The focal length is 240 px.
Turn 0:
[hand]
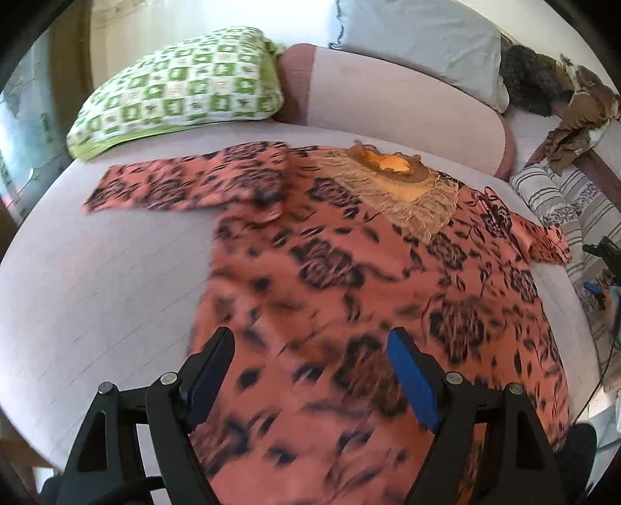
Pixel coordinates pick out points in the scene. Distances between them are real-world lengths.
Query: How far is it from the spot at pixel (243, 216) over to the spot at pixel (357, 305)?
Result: 14.6 cm
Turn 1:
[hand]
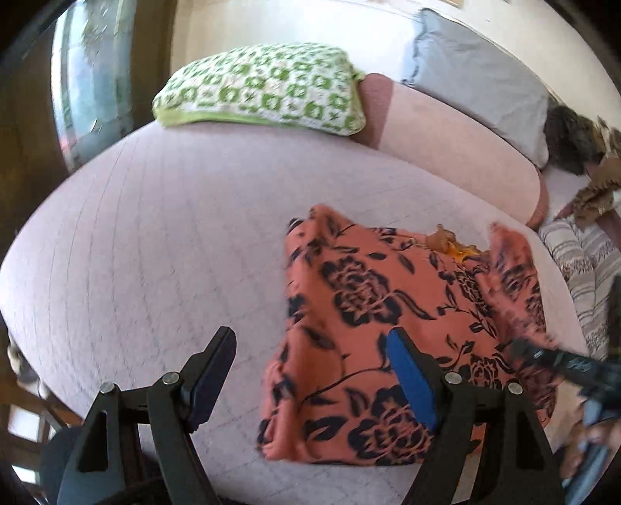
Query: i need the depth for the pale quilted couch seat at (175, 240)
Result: 22.7 cm
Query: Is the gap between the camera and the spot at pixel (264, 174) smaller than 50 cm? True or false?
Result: true
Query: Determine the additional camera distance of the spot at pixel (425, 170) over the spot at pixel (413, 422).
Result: 43.0 cm
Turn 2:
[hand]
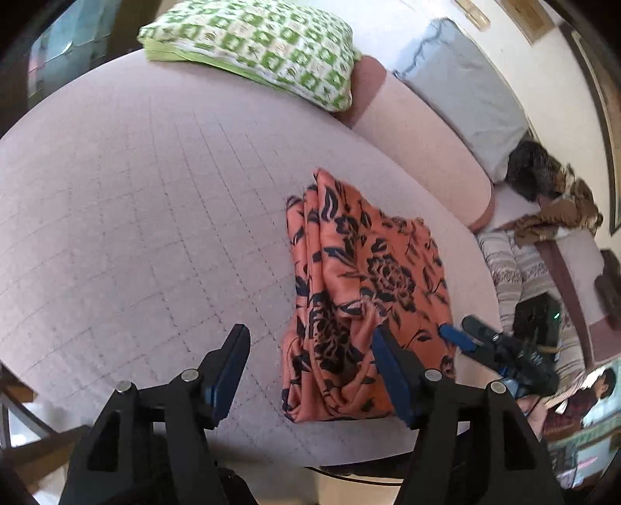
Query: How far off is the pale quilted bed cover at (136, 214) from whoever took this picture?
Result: 17.5 cm
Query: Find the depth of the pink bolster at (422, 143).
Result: 62.5 cm
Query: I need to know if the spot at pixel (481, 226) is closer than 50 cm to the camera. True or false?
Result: false
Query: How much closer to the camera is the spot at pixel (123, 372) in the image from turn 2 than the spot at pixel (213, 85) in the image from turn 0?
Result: 20.4 cm
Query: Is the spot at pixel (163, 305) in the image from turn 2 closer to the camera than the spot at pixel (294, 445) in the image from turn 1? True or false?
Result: false
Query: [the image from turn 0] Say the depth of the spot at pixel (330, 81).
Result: 41.9 cm
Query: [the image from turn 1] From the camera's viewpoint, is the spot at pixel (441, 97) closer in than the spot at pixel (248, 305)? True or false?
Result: false
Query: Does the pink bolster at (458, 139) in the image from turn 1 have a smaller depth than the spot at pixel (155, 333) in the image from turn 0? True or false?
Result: false
